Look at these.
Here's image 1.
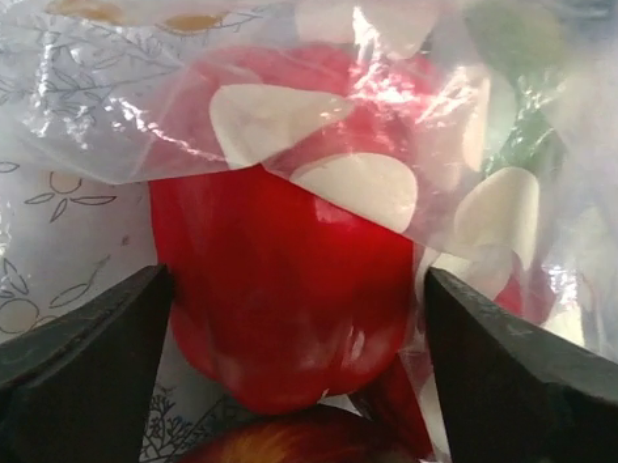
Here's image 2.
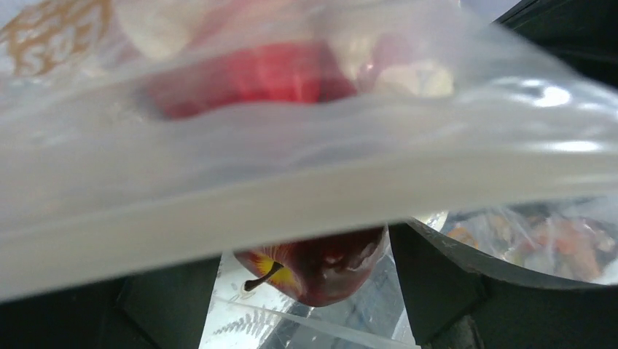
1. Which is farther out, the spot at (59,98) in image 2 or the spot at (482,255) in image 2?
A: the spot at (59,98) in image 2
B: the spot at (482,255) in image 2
A
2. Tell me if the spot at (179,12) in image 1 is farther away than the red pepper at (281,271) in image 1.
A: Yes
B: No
A
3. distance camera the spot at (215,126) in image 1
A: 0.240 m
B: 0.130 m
B
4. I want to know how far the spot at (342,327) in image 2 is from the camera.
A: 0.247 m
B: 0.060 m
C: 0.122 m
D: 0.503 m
A
